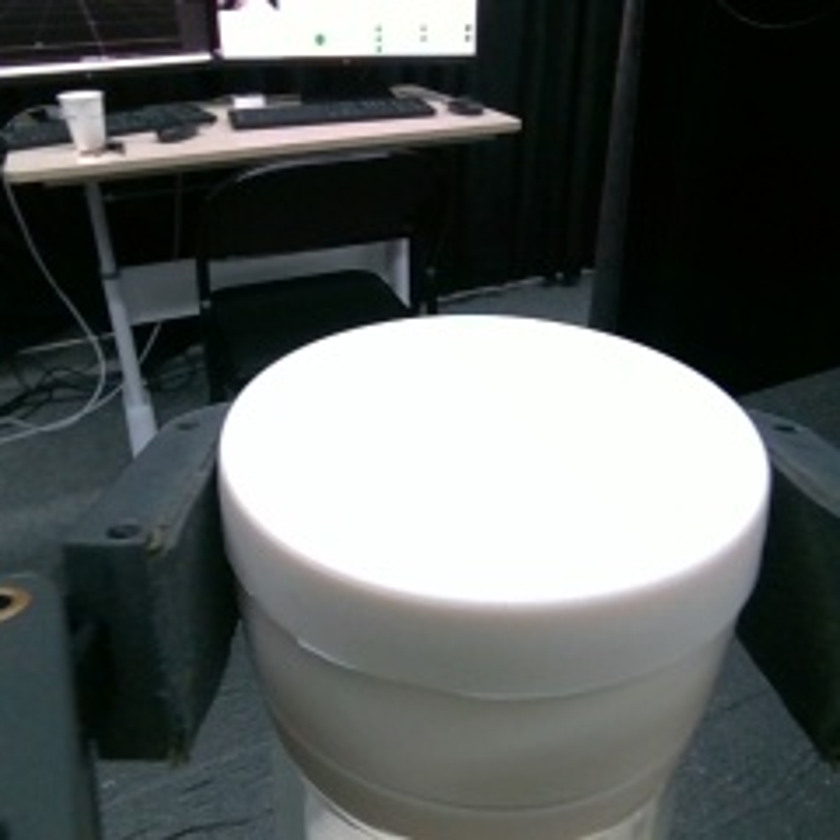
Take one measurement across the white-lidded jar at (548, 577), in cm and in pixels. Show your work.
Real size ≈ 4.2 cm
Endpoints: (239, 577), (754, 577)
Size in pixels = 754 - 239 = 515 px
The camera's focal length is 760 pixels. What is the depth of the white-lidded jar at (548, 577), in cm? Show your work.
Distance from the camera = focal length · real size / size in pixels = 760 · 4.2 / 515 = 6.2 cm
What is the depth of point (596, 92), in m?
2.398
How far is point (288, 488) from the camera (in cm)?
6.2
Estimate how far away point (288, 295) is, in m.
1.591
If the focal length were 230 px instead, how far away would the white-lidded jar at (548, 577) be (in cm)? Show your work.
Distance from the camera = focal length · real size / size in pixels = 230 · 4.2 / 515 = 1.9 cm
